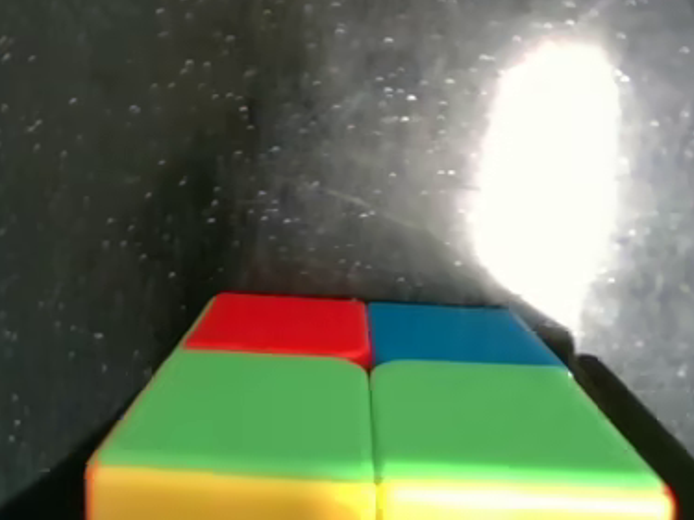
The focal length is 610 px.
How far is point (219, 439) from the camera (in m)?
0.062
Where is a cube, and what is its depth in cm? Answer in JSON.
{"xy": [250, 322], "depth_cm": 8.9}
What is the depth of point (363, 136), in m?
0.099
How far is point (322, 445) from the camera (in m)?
0.062
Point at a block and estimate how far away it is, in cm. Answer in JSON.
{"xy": [419, 330], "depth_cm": 9.1}
